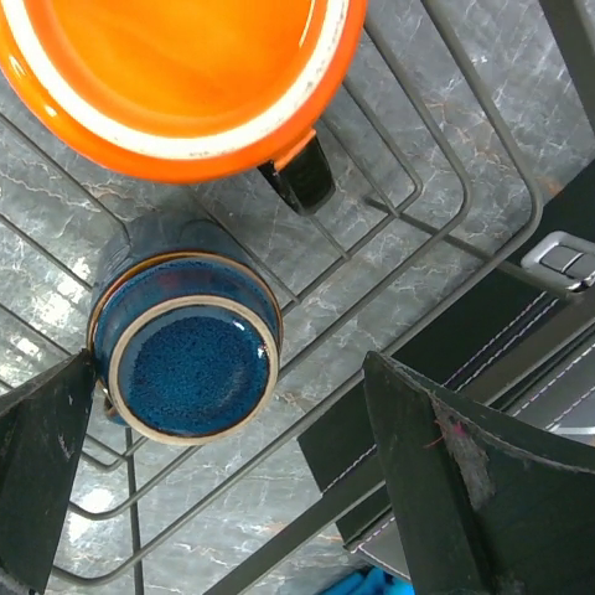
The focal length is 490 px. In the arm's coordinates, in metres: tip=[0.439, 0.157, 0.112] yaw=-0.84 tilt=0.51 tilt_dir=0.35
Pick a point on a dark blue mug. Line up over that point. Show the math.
Dark blue mug: at (185, 321)
Where the gripper would land: (228, 366)
Offset right in the image: about -0.013 m
Offset up in the image: about 0.018 m
Image right, in the arm's axes = (cos(yaw), sin(yaw)) = (cos(-0.84), sin(-0.84)) = (0.667, -0.745)
Image up, in the arm's axes = (-sin(yaw), cos(yaw)) = (0.745, 0.667)
Move = offset right * image right + offset up * image up = -0.013 * (0.667, -0.745) + 0.018 * (0.745, 0.667) = (0.005, 0.022) m
Goal = tip + move = (0.439, 0.157) + (0.005, 0.022) = (0.444, 0.179) m
Length of the move = sqrt(0.005^2 + 0.022^2) = 0.023 m
Lined up before the move (within 0.02 m)? 0.023 >= 0.02, so no
